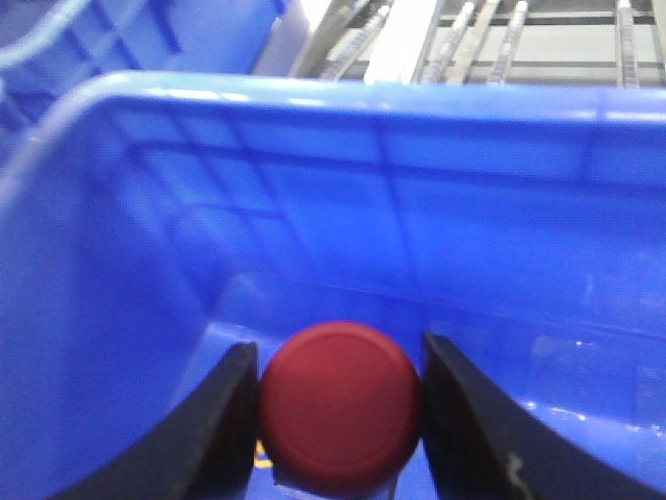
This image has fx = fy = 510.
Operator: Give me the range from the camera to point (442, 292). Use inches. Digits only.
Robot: 11.0
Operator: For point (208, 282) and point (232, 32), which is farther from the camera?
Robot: point (232, 32)
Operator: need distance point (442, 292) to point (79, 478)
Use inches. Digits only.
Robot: 7.9
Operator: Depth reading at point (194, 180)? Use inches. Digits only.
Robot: 10.1
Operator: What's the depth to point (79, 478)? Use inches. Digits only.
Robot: 9.6
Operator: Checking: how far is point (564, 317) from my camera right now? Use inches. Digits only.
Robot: 10.3
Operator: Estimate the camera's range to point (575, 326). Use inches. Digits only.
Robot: 10.4
